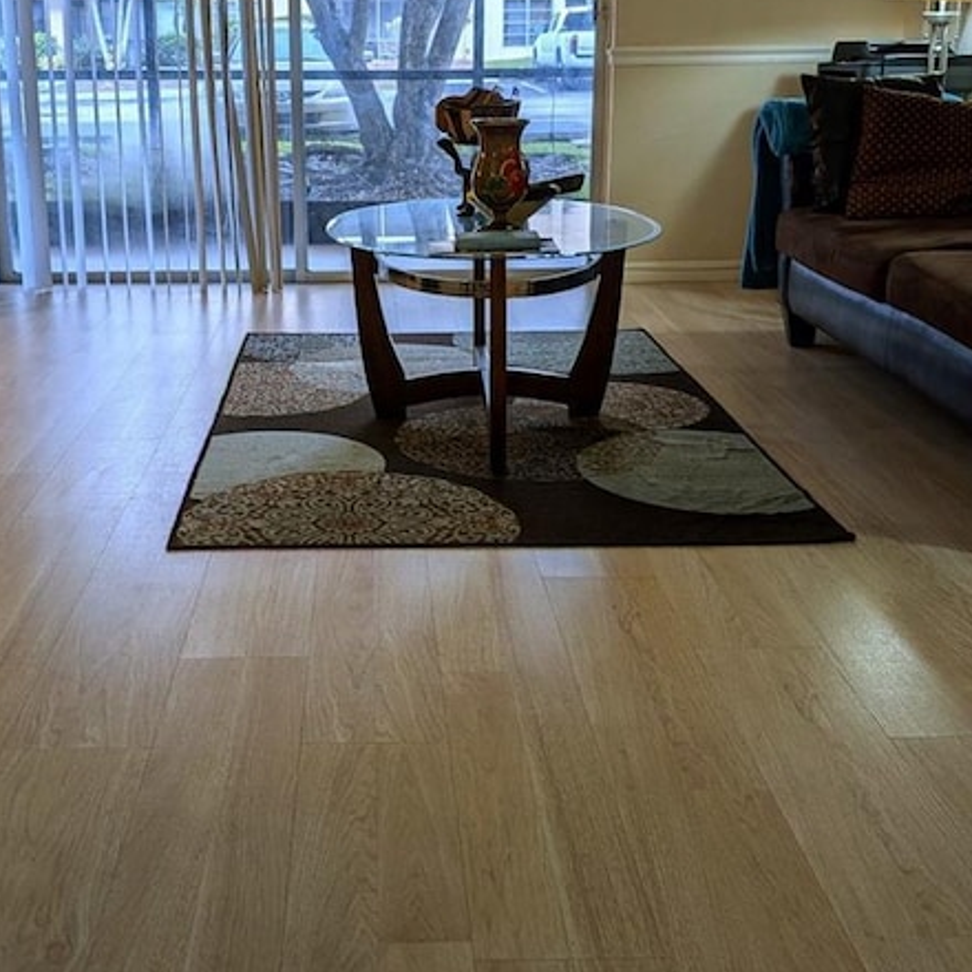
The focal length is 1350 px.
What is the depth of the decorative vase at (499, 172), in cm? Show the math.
Opposite edges: (499, 116), (499, 230)
Physical span ≈ 28.0 cm
Span in pixels = 230 − 116 = 114 px
Depth = focal length × physical span / span in pixels = 1350 × 28.0 / 114 = 331.6 cm
